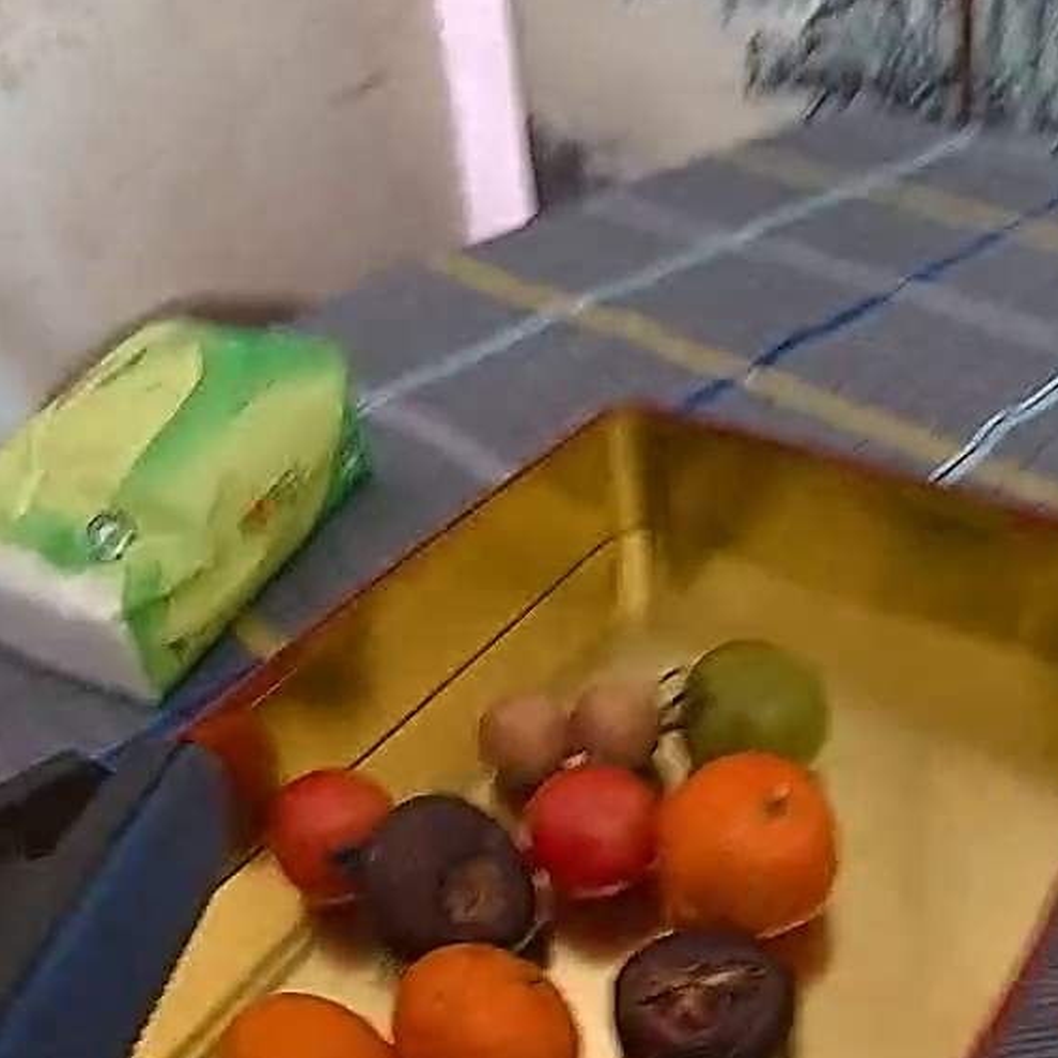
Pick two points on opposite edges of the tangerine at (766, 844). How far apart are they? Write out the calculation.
True span ≈ 3.8 cm
Edges: (658, 844), (837, 844)
Span in pixels = 837 - 658 = 179 px
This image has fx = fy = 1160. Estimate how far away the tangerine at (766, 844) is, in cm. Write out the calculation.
Depth = focal length × true span / span in pixels = 1160 × 3.8 / 179 = 24.6 cm
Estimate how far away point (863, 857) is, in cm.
26.1
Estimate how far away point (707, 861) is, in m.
0.228
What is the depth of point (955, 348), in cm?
48.0
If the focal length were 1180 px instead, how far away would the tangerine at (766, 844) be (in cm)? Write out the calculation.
Depth = focal length × true span / span in pixels = 1180 × 3.8 / 179 = 25.1 cm
